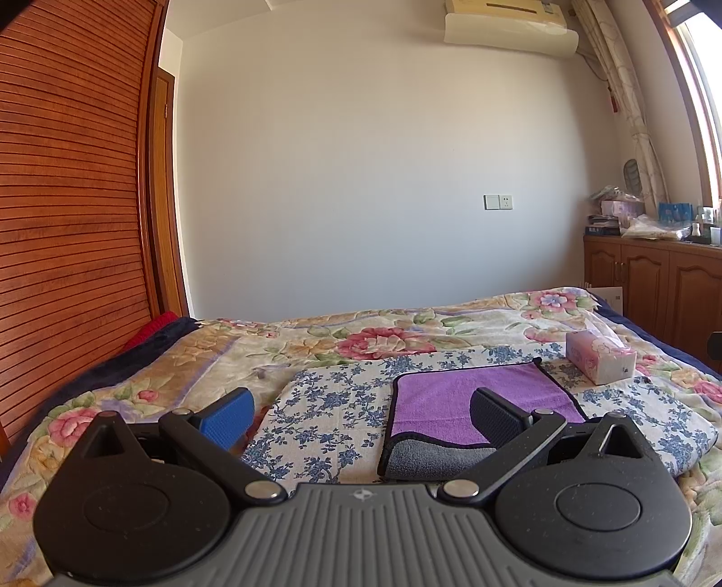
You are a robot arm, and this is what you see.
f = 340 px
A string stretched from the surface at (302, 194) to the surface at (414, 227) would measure 0.65 m.
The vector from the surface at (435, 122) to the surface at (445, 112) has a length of 0.09 m.
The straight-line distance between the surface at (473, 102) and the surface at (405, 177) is 0.64 m.
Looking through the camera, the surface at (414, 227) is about 1.80 m away.
